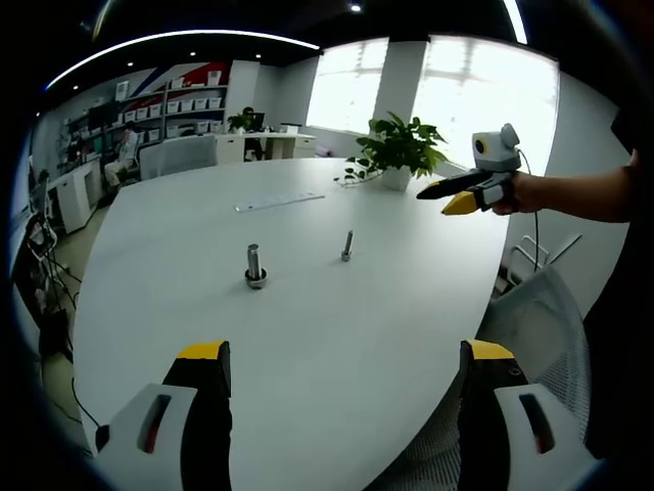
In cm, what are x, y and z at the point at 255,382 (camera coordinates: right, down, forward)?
(-8.9, 14.1, 18.9)

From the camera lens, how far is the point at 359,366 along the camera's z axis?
0.23 metres

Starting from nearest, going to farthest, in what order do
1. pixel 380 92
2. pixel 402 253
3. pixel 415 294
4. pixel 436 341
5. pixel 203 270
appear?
1. pixel 436 341
2. pixel 203 270
3. pixel 415 294
4. pixel 402 253
5. pixel 380 92

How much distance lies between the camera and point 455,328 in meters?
0.30

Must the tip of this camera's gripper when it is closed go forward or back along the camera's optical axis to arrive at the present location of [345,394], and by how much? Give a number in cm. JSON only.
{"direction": "forward", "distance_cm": 8.1}

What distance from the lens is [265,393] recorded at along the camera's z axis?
0.593ft

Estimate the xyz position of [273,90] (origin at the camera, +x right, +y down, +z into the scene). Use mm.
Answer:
(-1662, -4028, 4171)

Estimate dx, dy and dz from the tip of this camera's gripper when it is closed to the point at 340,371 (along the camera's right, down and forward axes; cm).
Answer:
(-0.2, 8.1, 10.6)

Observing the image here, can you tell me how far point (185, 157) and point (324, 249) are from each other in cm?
99.0

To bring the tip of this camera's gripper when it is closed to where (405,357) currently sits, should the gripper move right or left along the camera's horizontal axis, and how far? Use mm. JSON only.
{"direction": "right", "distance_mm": 82}

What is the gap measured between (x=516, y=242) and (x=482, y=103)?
1.72 meters

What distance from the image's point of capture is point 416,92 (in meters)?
2.23

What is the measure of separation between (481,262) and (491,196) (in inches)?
13.78

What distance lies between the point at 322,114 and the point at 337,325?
428.6 centimetres

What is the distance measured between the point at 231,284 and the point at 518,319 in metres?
0.48

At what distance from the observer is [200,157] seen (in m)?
0.88

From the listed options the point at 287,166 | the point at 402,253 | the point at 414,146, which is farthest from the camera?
the point at 287,166

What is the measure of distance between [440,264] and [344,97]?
381.0 centimetres

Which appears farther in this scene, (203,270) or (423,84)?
(423,84)

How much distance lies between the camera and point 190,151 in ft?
2.77

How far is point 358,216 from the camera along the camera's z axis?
605 mm

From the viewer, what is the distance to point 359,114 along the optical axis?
3055mm

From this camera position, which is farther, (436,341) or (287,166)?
(287,166)

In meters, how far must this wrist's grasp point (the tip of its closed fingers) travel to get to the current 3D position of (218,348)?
0.07

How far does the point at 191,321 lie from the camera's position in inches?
8.96

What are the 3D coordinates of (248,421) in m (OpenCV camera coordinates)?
(-0.088, 0.167, 0.148)

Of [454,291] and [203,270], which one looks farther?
[454,291]
